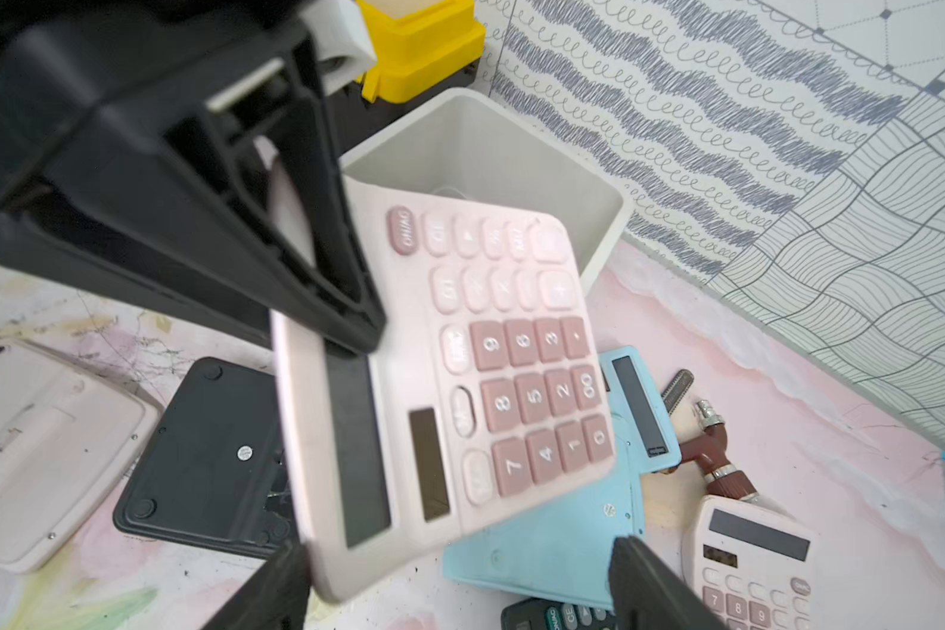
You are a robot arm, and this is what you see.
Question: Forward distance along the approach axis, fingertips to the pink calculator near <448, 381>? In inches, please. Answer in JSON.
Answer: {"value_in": 2.2}

